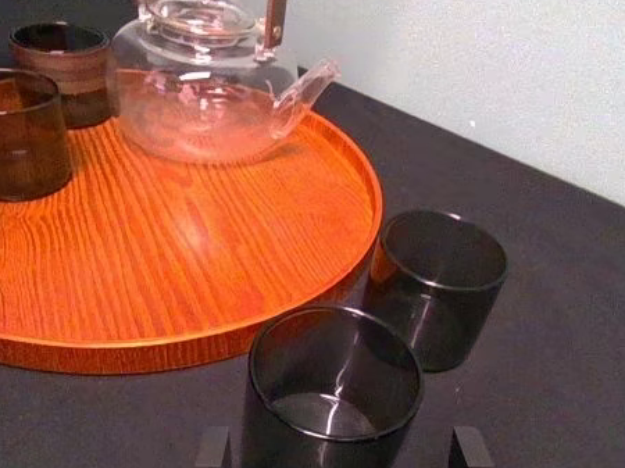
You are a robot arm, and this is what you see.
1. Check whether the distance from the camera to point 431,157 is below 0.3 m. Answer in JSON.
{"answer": false}
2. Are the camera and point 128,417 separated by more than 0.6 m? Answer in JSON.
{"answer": false}
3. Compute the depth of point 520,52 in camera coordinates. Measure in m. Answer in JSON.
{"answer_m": 0.489}
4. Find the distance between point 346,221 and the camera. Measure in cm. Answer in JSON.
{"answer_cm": 37.9}
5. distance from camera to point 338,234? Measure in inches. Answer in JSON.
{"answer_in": 14.4}
